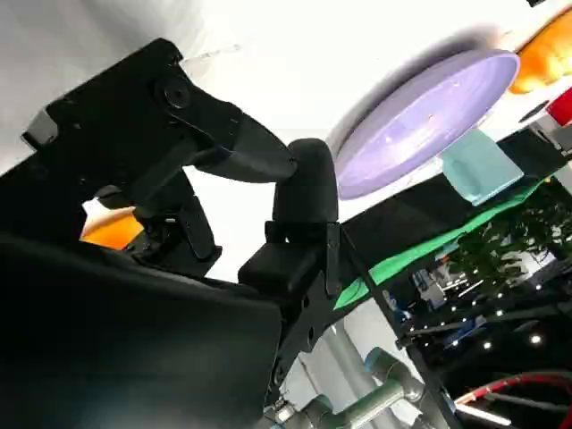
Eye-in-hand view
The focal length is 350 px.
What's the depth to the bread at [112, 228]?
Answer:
0.224 m
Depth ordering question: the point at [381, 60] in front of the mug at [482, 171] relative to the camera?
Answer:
Yep
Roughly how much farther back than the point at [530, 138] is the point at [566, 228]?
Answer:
2.656 m
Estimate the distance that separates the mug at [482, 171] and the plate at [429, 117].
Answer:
0.169 m
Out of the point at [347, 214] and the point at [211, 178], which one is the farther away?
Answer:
The point at [347, 214]
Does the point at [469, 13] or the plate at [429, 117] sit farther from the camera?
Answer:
The plate at [429, 117]
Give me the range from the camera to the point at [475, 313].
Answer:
4.575 m
